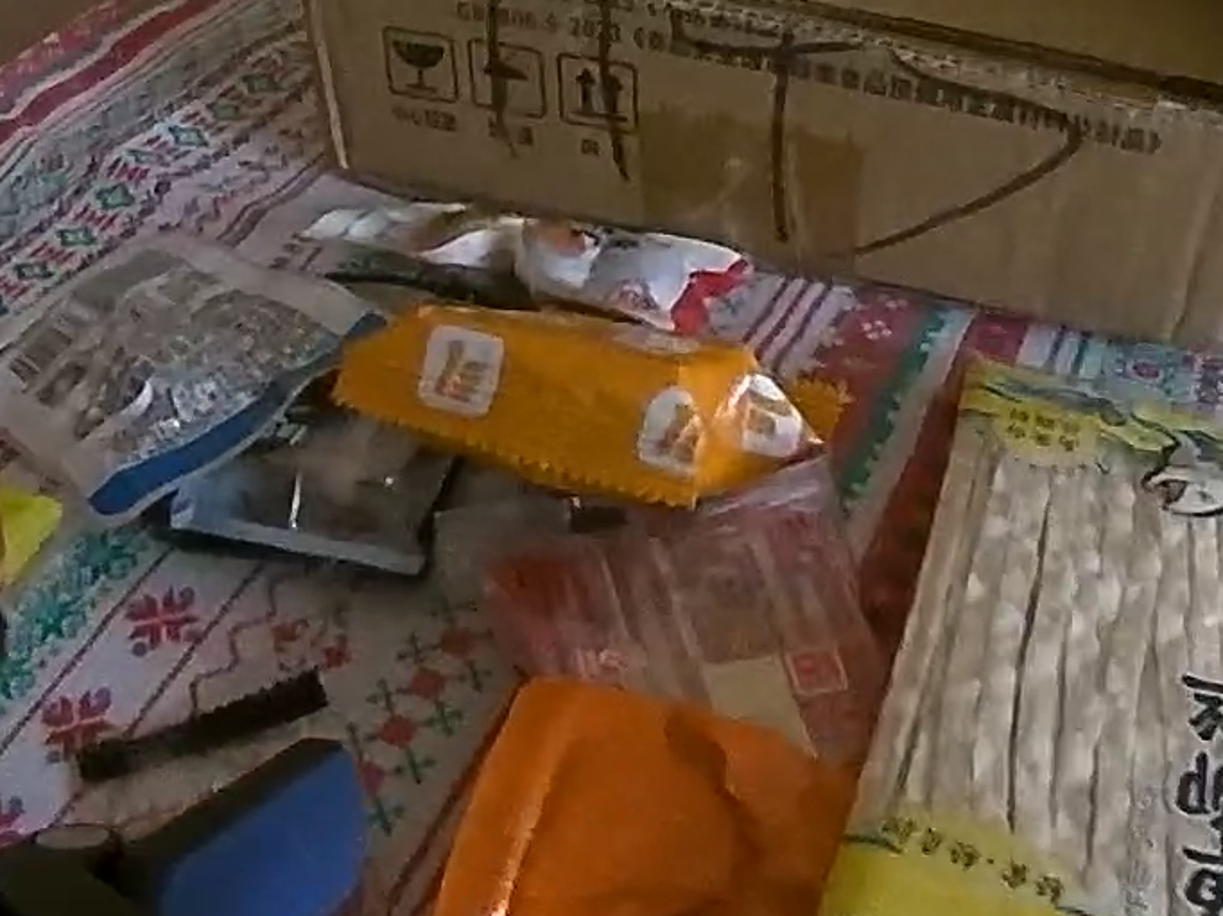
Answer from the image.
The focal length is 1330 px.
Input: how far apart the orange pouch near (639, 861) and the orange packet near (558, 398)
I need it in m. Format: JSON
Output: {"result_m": 0.078}
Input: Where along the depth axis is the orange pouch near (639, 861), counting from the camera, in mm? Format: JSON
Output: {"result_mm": 186}
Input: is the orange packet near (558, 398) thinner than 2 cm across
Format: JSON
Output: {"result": false}
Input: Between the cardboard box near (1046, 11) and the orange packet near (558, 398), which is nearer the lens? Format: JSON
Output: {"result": "orange packet"}
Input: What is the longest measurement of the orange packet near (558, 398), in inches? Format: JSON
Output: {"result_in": 3.7}
